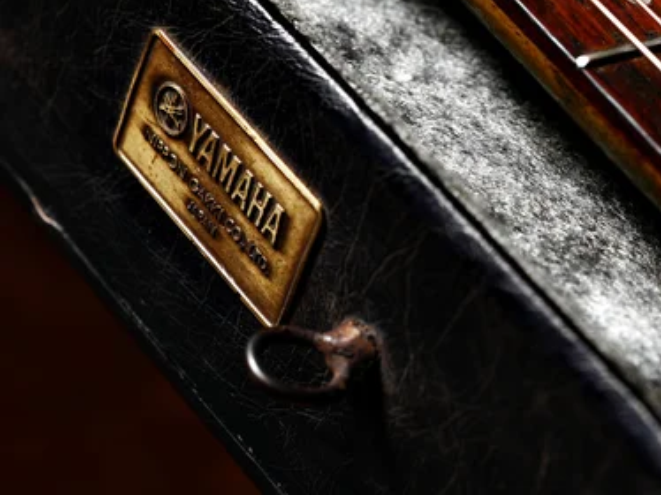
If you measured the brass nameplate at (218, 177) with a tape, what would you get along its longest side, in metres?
0.054 m.
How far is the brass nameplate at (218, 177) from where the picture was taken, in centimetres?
45.9 cm.
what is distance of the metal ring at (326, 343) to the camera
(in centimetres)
43.3 cm.
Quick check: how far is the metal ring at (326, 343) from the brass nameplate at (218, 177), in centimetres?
4.7 cm.
